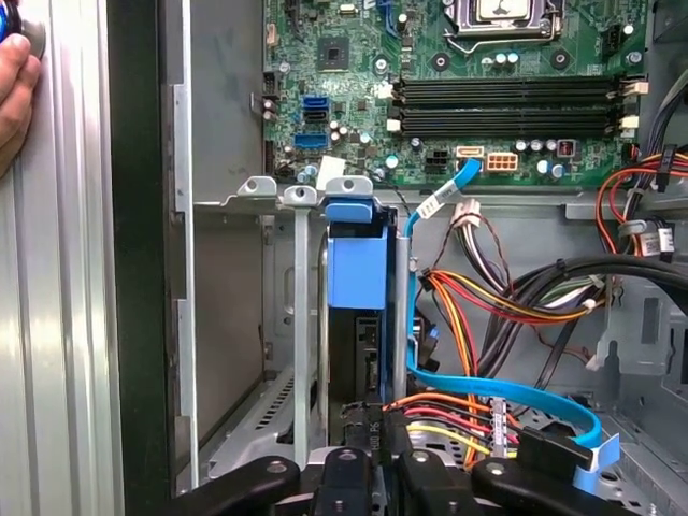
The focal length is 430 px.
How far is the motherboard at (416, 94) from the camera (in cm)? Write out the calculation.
Real span ≈ 24.0 cm
Edges: (263, 94), (645, 94)
Span in pixels = 645 - 263 = 382 px
Distance = focal length × real span / span in pixels = 430 × 24.0 / 382 = 27.0 cm
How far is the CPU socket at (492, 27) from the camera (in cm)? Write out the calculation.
Real span ≈ 6.8 cm
Edges: (453, 27), (561, 27)
Span in pixels = 561 - 453 = 108 px
Distance = focal length × real span / span in pixels = 430 × 6.8 / 108 = 27.1 cm
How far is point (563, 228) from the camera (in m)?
0.291
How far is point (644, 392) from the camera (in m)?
0.262
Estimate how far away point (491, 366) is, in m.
0.243
